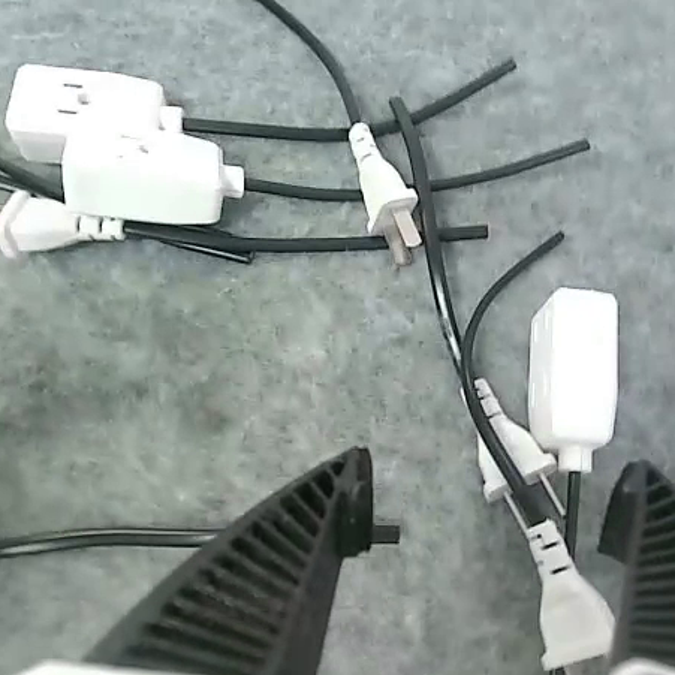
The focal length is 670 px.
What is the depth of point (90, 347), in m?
0.220
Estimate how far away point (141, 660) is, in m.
0.079
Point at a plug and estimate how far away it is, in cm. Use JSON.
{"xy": [389, 195], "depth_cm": 23.1}
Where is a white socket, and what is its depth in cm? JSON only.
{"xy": [573, 367], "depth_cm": 19.8}
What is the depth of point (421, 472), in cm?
21.2
